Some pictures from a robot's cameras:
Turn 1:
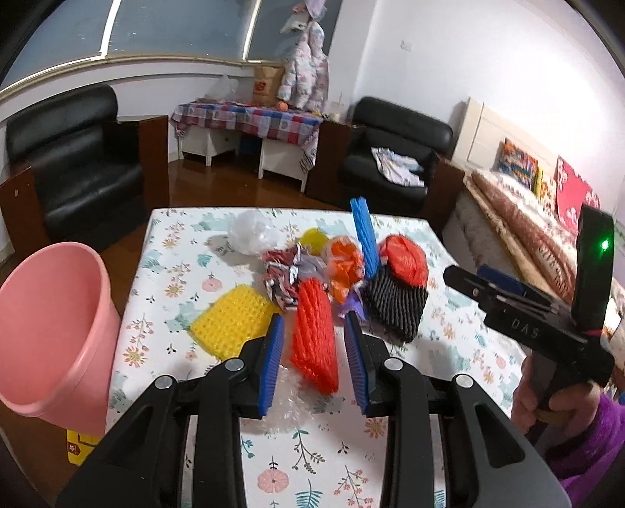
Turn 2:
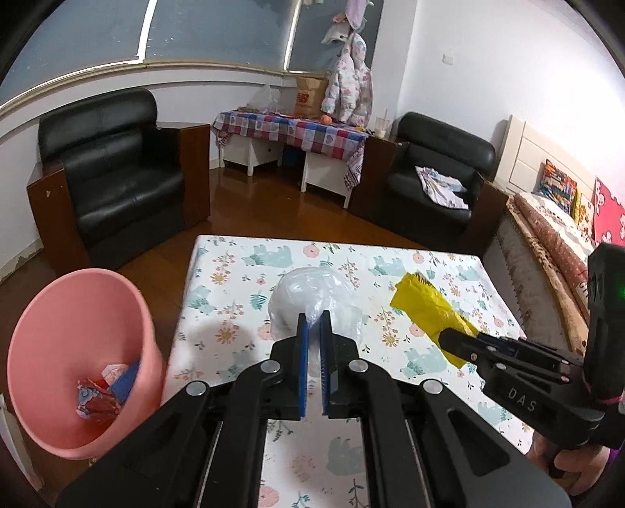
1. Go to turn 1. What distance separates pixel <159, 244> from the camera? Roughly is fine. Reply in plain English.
270 millimeters or so.
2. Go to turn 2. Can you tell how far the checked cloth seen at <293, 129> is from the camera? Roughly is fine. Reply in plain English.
Roughly 1468 millimeters.
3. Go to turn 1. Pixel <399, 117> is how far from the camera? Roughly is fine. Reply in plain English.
The camera is 1523 millimeters from pixel <399, 117>.
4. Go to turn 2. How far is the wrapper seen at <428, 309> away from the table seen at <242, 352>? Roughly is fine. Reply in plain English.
They're about 175 millimeters apart.
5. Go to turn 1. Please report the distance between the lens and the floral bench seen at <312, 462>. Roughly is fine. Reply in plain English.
133 millimeters, roughly.
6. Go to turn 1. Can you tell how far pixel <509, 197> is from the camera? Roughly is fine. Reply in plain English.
I'd estimate 788 millimeters.
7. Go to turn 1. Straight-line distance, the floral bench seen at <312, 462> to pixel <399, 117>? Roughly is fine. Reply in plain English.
I'd say 1961 millimeters.
